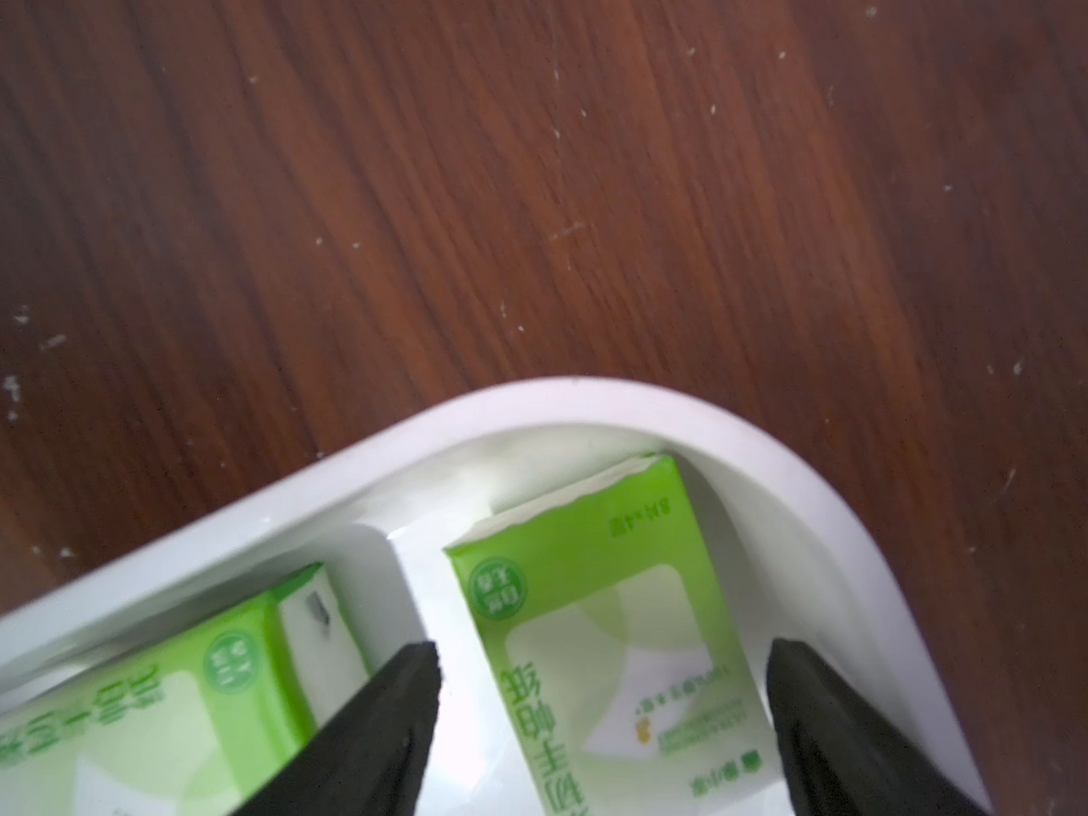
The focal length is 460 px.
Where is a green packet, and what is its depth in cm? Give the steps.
Location: (593, 596)
Edges: (503, 698), (729, 614)
Span in the image = sqrt((729 - 503)**2 + (698 - 614)**2) = 241 px
Real span ~ 5.3 cm
Depth = focal length * real span / span in the image = 460 * 5.3 / 241 = 10.1 cm
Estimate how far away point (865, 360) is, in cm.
13.1
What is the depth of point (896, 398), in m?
0.13
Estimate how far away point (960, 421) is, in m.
0.13
